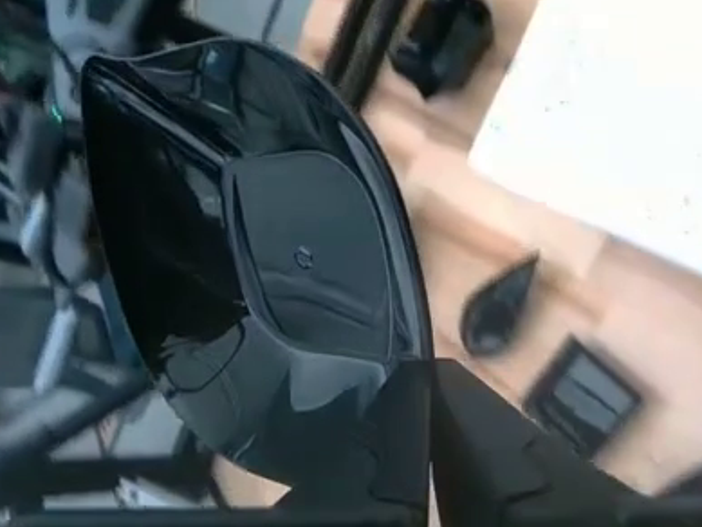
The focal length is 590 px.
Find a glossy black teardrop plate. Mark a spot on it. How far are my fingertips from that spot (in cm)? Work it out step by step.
Where the fingertips would meet: pixel (431, 385), depth: about 10.9 cm
Glossy black teardrop plate: pixel (495, 305), depth: about 42.6 cm
Forward = object depth - fingertip depth = 42.6 - 10.9 = 31.7 cm
Right of the fingertips: about 7.7 cm
Down from the fingertips: about -0.4 cm
Straight-line distance = sqrt(forward^2 + right^2 + down^2) = sqrt(31.7^2 + 7.7^2 + (-0.4)^2) = 32.6 cm
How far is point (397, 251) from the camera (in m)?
0.119
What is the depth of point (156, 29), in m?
0.783
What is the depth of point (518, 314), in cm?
42.0
